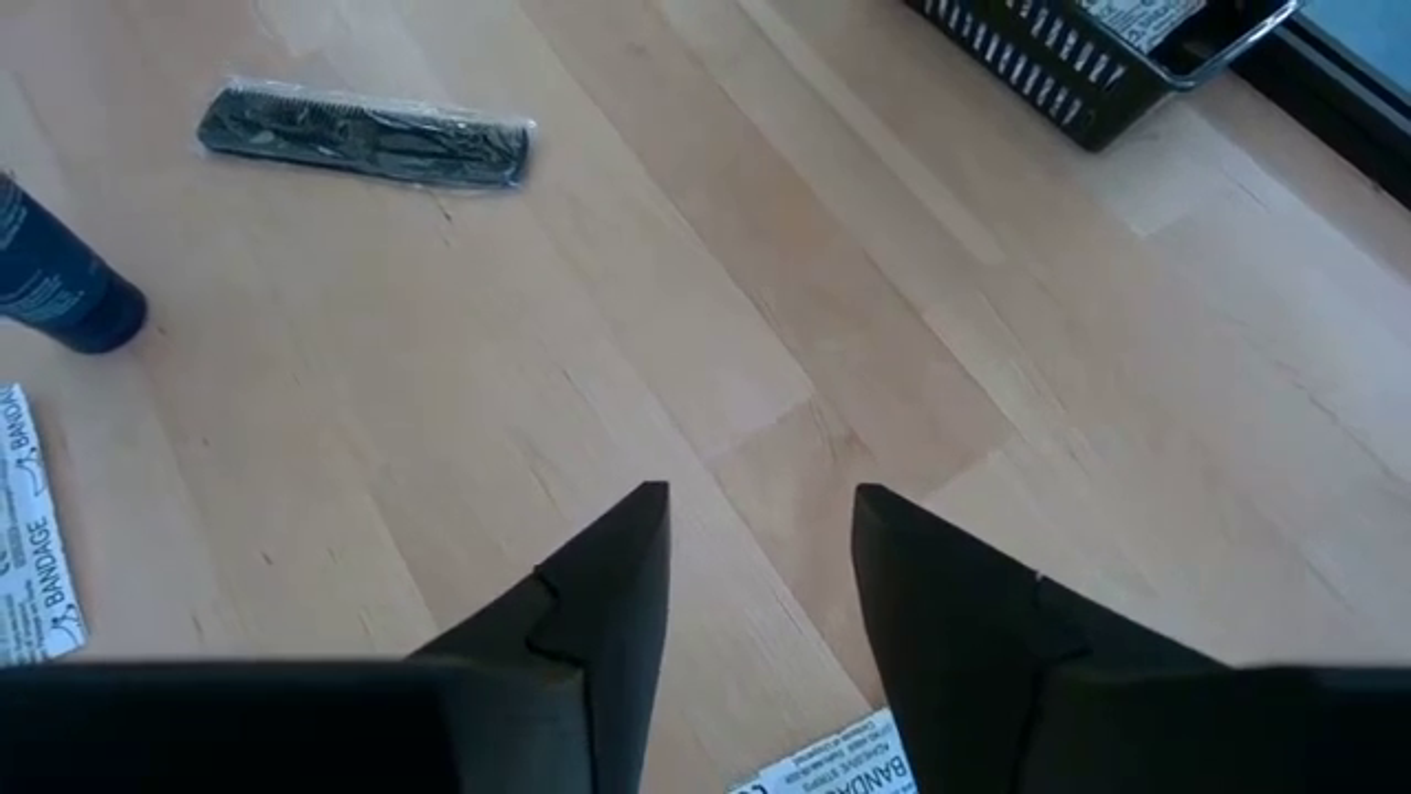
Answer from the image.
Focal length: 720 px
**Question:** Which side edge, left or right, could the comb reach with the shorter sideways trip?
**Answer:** Left

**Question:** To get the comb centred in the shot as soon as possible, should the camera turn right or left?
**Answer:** Left

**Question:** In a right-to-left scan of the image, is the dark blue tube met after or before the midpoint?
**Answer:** After

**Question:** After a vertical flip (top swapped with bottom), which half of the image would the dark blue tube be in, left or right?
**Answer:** Left

